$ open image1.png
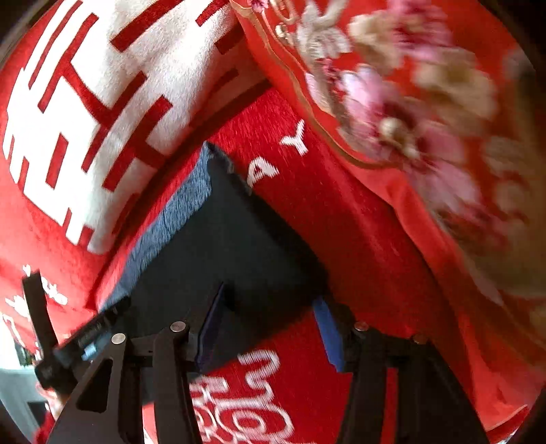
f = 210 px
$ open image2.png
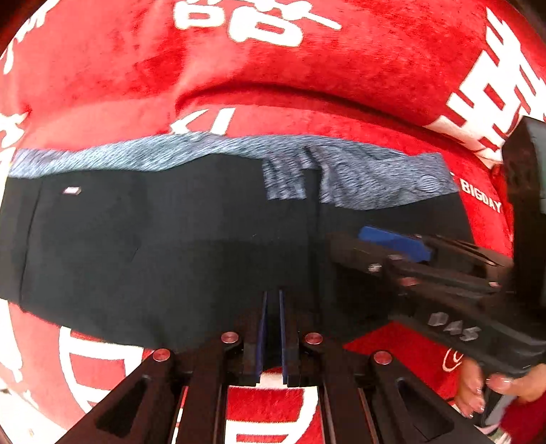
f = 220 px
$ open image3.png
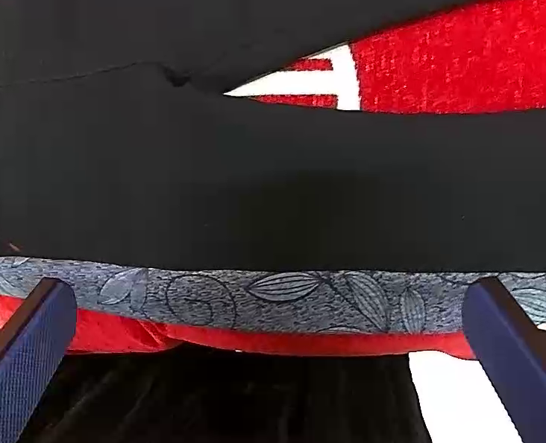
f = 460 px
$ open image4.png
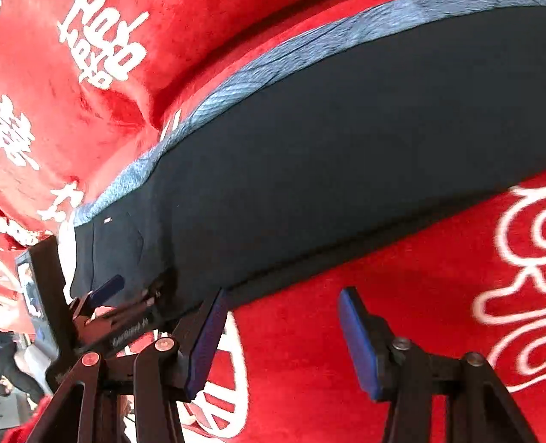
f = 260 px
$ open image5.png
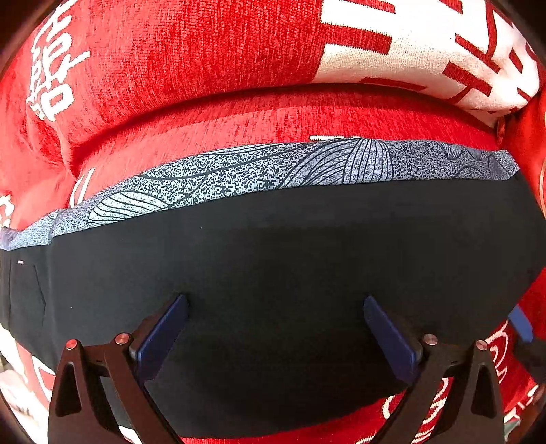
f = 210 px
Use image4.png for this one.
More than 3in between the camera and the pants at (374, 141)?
Yes

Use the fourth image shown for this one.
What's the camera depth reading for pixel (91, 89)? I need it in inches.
10.8

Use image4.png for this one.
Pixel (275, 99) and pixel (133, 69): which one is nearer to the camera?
pixel (275, 99)

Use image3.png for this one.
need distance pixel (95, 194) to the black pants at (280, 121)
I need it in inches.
5.6

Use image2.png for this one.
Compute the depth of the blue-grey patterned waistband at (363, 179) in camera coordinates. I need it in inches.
7.3

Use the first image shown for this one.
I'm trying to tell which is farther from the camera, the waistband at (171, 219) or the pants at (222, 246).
waistband

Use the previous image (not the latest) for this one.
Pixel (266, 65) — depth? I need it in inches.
8.3

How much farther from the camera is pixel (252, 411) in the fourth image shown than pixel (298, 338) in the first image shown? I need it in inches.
2.7

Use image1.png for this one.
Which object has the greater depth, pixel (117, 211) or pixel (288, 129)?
pixel (117, 211)

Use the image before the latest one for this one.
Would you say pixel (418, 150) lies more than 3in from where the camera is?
Yes

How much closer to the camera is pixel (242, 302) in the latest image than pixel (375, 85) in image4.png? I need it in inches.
1.4

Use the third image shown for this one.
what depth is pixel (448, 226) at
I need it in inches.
10.8

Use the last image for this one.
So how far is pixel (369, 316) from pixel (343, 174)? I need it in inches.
3.5

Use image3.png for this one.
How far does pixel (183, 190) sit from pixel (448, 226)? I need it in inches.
6.7

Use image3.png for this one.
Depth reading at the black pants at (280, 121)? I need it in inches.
10.8

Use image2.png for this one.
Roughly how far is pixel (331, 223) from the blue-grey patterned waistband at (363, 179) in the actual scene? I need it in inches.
2.1

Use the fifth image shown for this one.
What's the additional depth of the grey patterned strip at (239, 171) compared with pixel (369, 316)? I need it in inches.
1.4

